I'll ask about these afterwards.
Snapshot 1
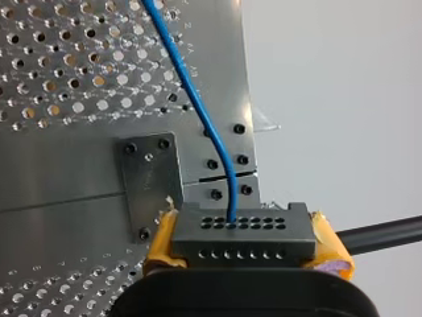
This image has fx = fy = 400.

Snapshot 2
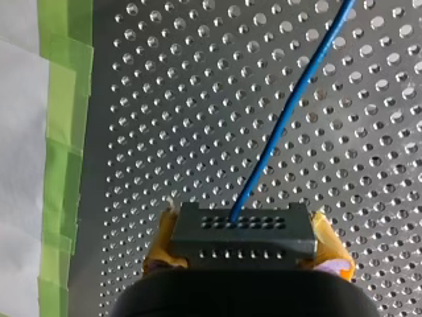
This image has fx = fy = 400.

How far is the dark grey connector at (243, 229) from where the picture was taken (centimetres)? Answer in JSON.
{"result_cm": 11.9}
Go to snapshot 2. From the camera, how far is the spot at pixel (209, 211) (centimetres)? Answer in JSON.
{"result_cm": 12.9}
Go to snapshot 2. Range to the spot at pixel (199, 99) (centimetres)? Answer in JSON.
{"result_cm": 33.8}
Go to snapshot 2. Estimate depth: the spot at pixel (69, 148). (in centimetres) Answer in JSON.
{"result_cm": 40.7}
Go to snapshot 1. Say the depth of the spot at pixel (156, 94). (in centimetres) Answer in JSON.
{"result_cm": 36.1}
